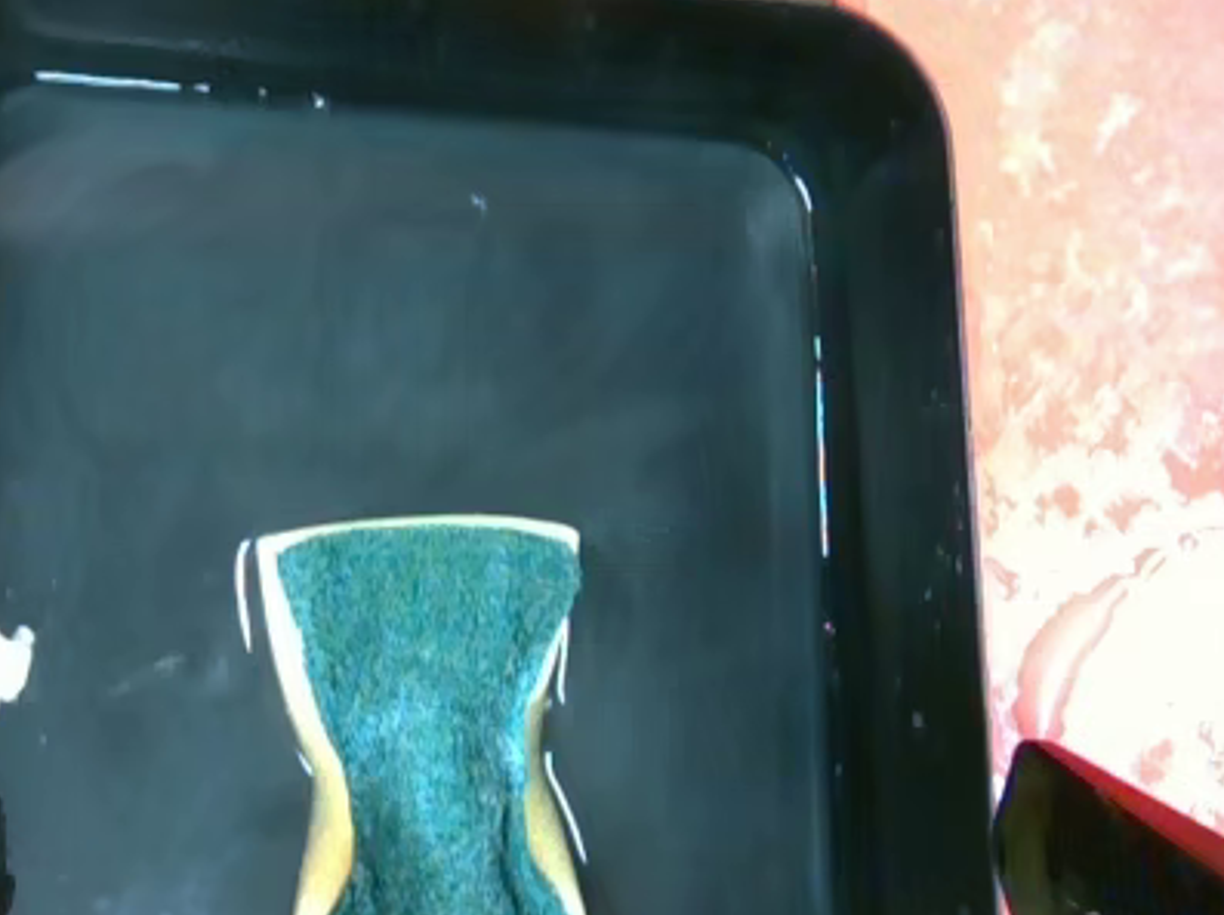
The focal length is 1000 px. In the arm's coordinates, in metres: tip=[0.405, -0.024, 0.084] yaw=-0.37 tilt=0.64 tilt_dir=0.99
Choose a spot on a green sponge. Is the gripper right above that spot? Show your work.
Green sponge: at (430, 753)
Spot straight below the gripper: (431, 728)
Offset right in the picture: about 0.000 m
Offset up in the picture: about -0.004 m
Picture right, in the arm's axes = (cos(yaw), sin(yaw)) = (cos(-0.37), sin(-0.37)) = (0.932, -0.362)
Picture up, in the arm's axes = (-sin(yaw), cos(yaw)) = (0.362, 0.932)
Move = offset right * picture right + offset up * picture up = 0.000 * (0.932, -0.362) + (-0.004) * (0.362, 0.932) = (-0.001, -0.004) m
New position = tip + move = (0.405, -0.024) + (-0.001, -0.004) = (0.404, -0.028) m
Distance to move = sqrt((-0.001)^2 + (-0.004)^2) = 0.004 m
Lined up (within 0.02 m)? 0.004 < 0.02, so yes
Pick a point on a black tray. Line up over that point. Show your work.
Black tray: at (377, 260)
Spot straight below the gripper: (431, 728)
Offset right in the picture: about -0.010 m
Offset up in the picture: about 0.085 m
Picture right, in the arm's axes = (cos(yaw), sin(yaw)) = (cos(-0.37), sin(-0.37)) = (0.932, -0.362)
Picture up, in the arm's axes = (-sin(yaw), cos(yaw)) = (0.362, 0.932)
Move = offset right * picture right + offset up * picture up = -0.010 * (0.932, -0.362) + 0.085 * (0.362, 0.932) = (0.021, 0.083) m
New position = tip + move = (0.405, -0.024) + (0.021, 0.083) = (0.426, 0.059) m
Distance to move = sqrt(0.021^2 + 0.083^2) = 0.086 m
Lined up already (within 0.02 m)? 0.086 >= 0.02, so no
